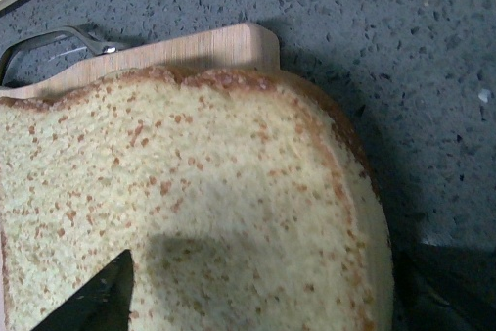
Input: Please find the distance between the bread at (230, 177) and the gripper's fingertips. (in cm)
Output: 2.3 centimetres
